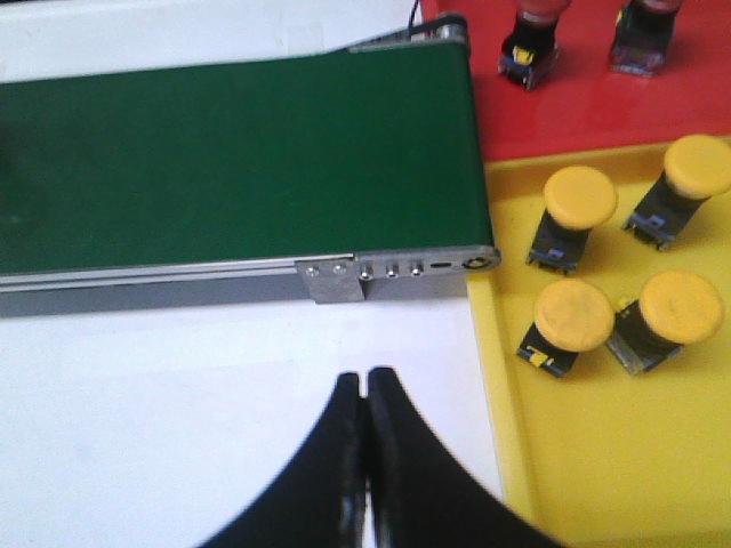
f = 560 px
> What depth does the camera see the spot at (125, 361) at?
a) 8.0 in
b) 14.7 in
b) 14.7 in
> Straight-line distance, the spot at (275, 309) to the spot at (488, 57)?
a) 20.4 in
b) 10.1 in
b) 10.1 in
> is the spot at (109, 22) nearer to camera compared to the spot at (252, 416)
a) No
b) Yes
a) No
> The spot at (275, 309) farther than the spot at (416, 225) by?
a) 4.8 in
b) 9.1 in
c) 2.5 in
c) 2.5 in
